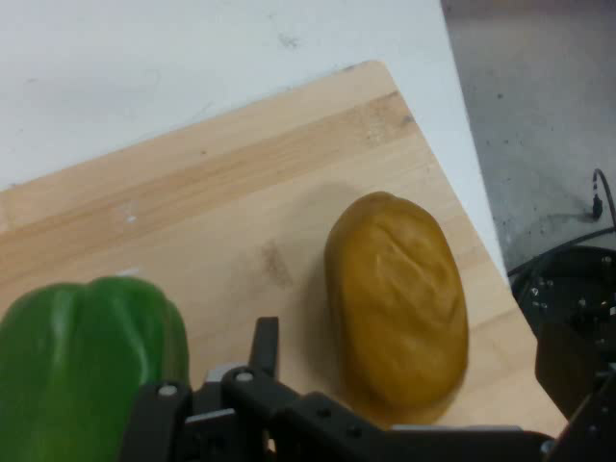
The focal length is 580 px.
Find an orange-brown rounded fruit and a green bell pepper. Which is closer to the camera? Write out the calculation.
Orange-brown rounded fruit: pixel (395, 286), depth: about 20.9 cm
Green bell pepper: pixel (82, 346), depth: about 18.9 cm
Depths: 18.9 < 20.9
Closer: green bell pepper
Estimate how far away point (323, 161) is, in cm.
28.2
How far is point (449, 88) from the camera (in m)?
0.315
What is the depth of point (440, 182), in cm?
28.3
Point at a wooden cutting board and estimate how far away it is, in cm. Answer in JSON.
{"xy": [218, 211], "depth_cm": 26.9}
